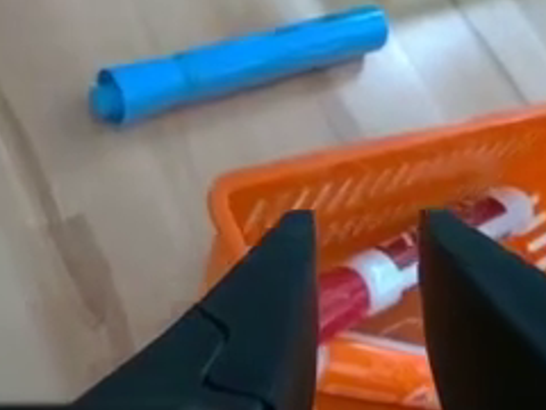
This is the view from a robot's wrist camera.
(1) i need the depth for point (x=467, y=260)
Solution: 8.7cm
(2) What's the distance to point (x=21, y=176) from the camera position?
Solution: 21.7cm
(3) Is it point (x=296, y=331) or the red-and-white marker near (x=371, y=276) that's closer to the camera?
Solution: point (x=296, y=331)
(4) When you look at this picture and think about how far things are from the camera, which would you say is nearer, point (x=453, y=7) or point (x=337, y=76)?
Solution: point (x=337, y=76)
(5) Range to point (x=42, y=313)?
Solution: 20.3cm
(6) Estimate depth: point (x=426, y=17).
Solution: 32.3cm
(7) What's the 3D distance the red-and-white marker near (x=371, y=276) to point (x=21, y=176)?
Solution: 10.4cm
